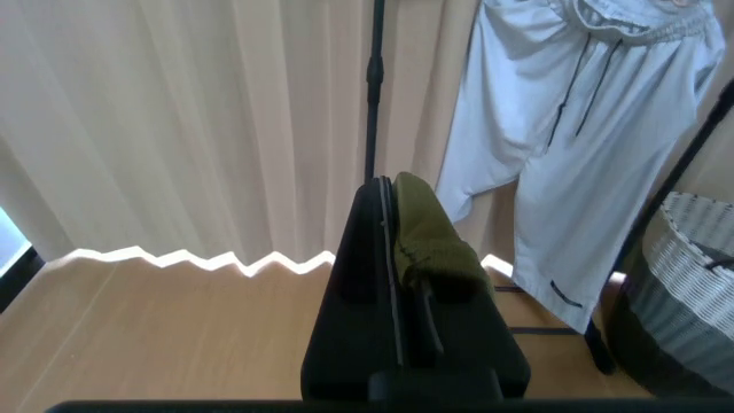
**Check which of the spot at (x=124, y=227) and the spot at (x=615, y=178) is farther from the camera.
(A) the spot at (x=124, y=227) (B) the spot at (x=615, y=178)**
A

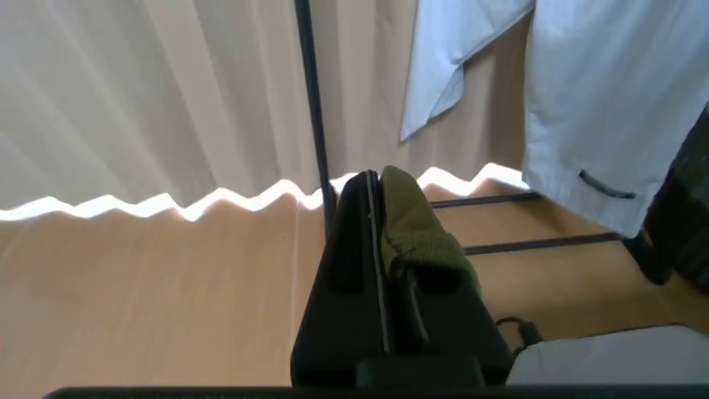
**Check which of the spot at (x=216, y=180) and the spot at (x=585, y=251) is farther from the camera.
(A) the spot at (x=585, y=251) (B) the spot at (x=216, y=180)**
B

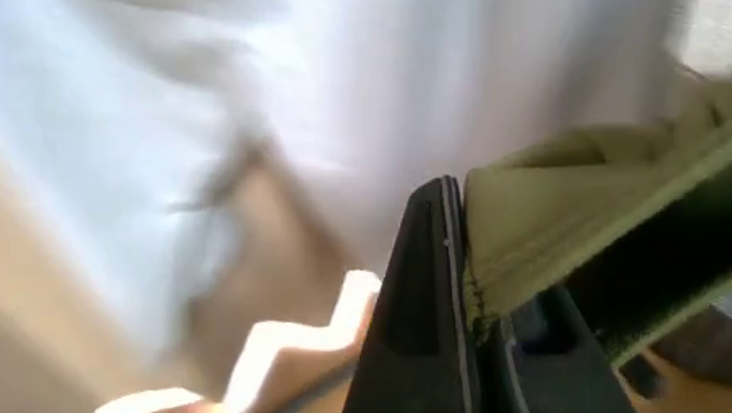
**Check which of the spot at (x=298, y=324) and the spot at (x=127, y=276) is farther from the camera.
(A) the spot at (x=298, y=324) (B) the spot at (x=127, y=276)**
A

